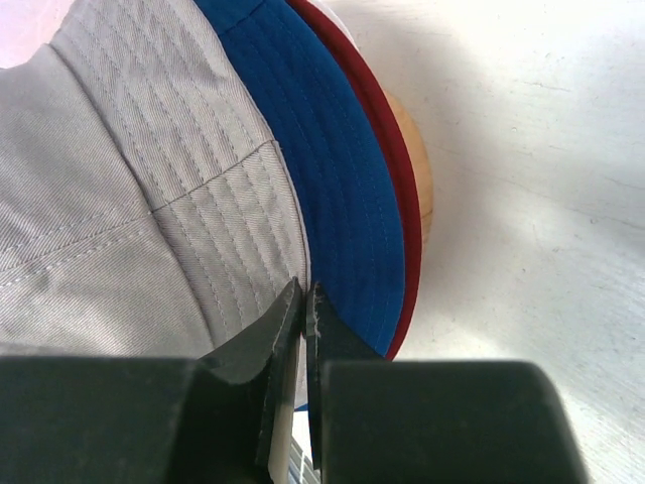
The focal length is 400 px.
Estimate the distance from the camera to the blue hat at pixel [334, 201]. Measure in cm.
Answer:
15.7
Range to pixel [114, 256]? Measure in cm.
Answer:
12.9
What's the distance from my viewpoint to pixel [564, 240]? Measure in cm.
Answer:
17.9
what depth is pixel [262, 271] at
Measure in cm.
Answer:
14.7
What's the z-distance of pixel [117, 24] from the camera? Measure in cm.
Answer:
13.7
